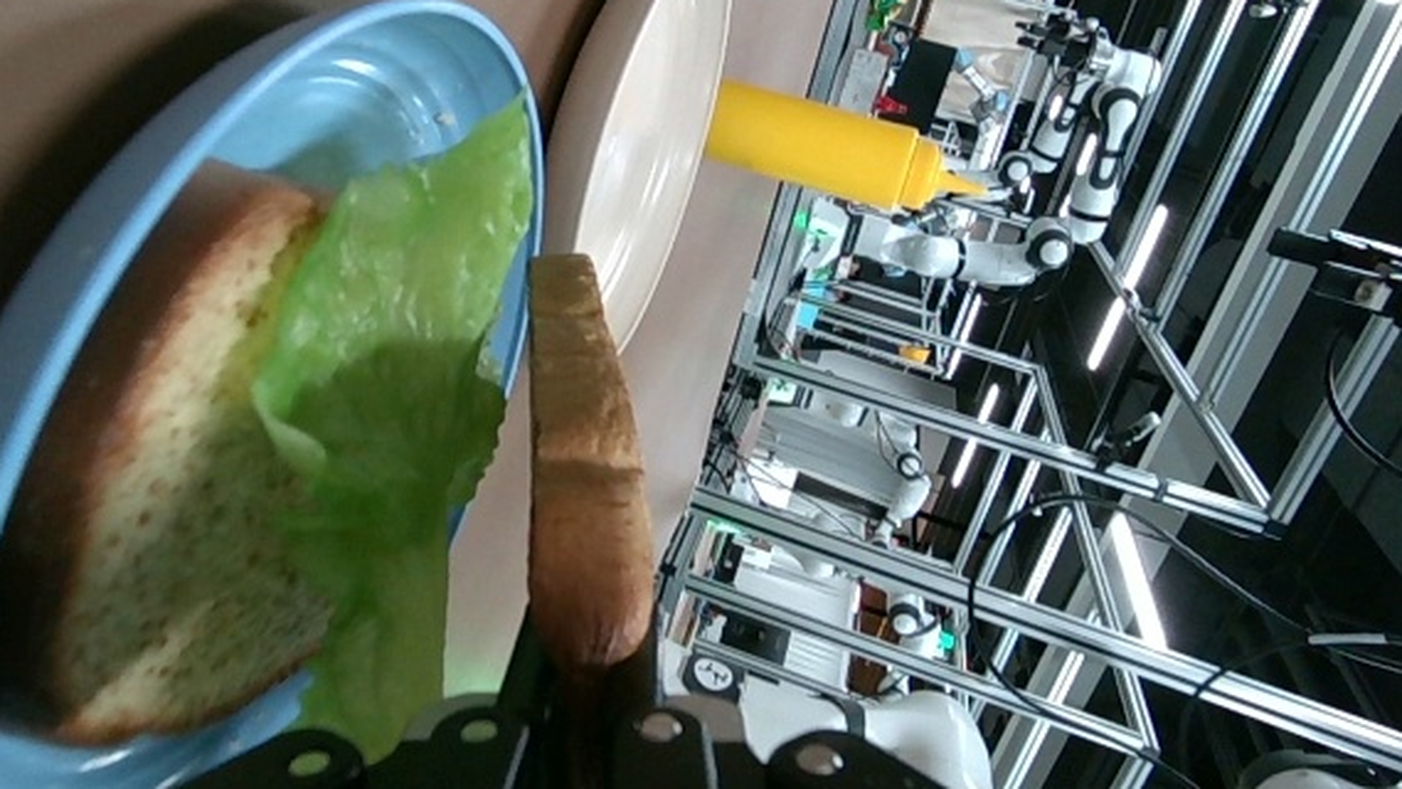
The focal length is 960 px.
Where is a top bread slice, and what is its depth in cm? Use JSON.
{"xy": [585, 482], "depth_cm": 14.0}
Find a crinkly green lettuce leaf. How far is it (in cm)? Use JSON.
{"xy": [385, 405], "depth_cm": 18.6}
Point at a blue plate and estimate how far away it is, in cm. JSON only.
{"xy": [1, 430], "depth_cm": 12.6}
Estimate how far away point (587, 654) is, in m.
0.129
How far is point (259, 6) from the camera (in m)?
0.181
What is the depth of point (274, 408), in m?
0.172
